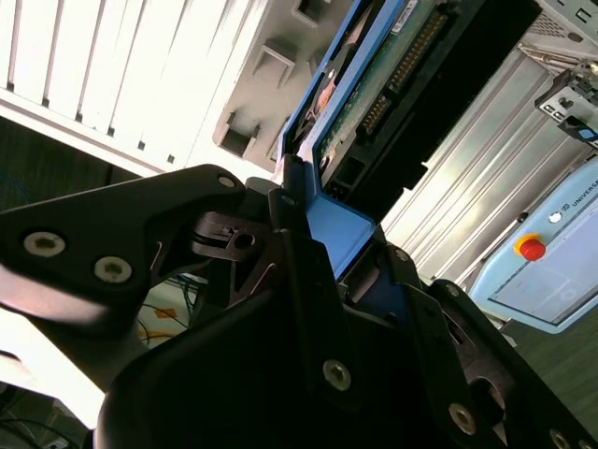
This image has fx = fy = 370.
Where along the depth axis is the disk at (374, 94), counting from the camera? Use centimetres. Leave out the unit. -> 12
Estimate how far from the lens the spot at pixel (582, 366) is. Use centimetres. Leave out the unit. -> 200
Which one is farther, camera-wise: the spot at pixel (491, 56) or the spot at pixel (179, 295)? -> spot at pixel (179, 295)
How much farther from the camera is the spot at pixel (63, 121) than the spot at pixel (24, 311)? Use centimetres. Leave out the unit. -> 39
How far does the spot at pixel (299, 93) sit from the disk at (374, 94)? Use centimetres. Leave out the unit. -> 32
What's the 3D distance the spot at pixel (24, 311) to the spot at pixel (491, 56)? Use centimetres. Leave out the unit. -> 13
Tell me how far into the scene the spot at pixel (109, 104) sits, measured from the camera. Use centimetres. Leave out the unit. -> 45
